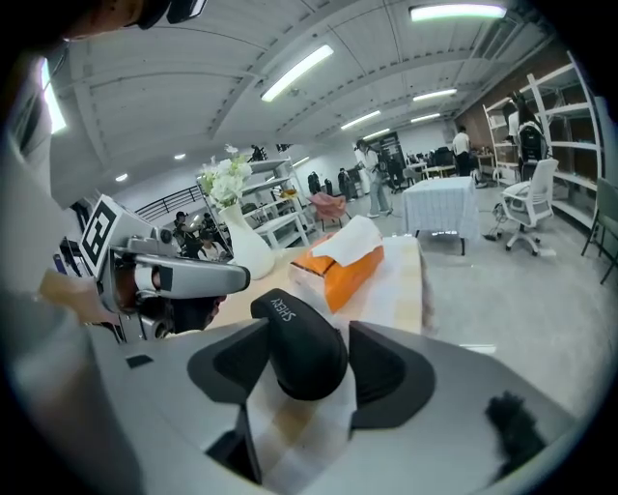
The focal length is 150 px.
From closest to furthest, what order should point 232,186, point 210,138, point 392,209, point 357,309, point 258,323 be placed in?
point 258,323
point 357,309
point 232,186
point 210,138
point 392,209

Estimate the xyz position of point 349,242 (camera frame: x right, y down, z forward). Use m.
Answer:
(0.051, -0.009, 0.193)

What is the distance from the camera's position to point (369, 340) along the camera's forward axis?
0.211ft

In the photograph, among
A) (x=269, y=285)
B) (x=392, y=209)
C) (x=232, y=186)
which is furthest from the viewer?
(x=392, y=209)

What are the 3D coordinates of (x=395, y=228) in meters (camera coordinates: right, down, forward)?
(1.381, -0.335, 2.191)

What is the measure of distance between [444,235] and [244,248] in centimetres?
205.6

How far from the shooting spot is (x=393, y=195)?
3.945m

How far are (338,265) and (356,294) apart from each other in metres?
0.058

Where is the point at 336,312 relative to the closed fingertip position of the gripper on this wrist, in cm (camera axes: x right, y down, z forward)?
(4.1, 3.3, 7.9)

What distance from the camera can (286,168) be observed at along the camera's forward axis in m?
3.207

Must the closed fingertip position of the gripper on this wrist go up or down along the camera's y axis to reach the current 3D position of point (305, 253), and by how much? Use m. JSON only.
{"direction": "up", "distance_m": 0.046}

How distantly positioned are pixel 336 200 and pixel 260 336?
3.296m

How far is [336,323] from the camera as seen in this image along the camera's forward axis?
0.171 meters

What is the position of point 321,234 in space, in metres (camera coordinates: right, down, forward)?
(0.210, -0.318, 3.161)

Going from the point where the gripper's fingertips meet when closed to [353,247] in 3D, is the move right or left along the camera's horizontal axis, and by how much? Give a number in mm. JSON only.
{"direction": "right", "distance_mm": 63}

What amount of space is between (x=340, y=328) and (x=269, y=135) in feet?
14.172

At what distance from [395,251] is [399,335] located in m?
0.232

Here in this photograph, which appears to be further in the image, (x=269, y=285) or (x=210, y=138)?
(x=210, y=138)

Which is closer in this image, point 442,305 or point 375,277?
point 375,277

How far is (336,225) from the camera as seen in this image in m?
3.389

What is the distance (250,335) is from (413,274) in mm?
223

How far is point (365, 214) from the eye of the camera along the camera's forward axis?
3317mm

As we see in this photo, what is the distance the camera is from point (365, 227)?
0.216 meters

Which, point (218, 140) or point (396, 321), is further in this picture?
point (218, 140)

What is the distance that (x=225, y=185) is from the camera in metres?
0.267

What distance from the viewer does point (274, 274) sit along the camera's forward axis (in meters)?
0.372

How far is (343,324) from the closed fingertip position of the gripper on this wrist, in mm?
86
